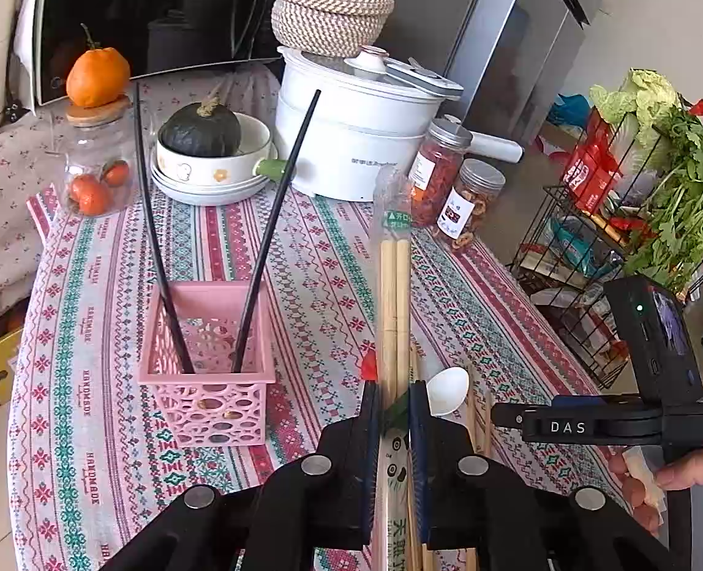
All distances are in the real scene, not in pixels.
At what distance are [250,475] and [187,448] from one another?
0.173ft

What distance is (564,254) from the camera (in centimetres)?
54.8

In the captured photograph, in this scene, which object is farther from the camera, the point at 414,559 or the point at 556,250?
the point at 556,250

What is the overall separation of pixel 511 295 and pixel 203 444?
15.60 inches

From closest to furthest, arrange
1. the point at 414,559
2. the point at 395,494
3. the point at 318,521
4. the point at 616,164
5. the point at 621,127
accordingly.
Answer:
the point at 318,521
the point at 395,494
the point at 414,559
the point at 621,127
the point at 616,164

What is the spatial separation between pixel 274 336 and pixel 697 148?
481 mm

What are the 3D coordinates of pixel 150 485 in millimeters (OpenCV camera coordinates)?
(-148, 138, 214)

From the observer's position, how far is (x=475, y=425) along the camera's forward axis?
309 millimetres

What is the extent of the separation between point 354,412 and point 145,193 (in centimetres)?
22.7

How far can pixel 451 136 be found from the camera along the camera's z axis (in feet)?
1.39

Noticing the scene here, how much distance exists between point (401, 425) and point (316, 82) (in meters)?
0.40

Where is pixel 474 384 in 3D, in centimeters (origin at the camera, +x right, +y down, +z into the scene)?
(11.8, 9.6, 34.5)

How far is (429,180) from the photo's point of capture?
467mm

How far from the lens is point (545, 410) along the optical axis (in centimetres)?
19.2

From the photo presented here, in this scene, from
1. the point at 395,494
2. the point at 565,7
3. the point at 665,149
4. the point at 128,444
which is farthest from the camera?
the point at 565,7

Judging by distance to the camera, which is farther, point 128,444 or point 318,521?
point 128,444

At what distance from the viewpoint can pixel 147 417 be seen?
9.89 inches

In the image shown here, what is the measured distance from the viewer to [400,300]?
0.14 m

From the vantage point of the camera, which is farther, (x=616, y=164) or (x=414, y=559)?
(x=616, y=164)

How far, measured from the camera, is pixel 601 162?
1.485ft

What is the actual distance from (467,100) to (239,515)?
2.337 ft

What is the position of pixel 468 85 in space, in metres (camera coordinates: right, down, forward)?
(0.203, -0.370, 0.601)

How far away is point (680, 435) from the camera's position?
0.402ft
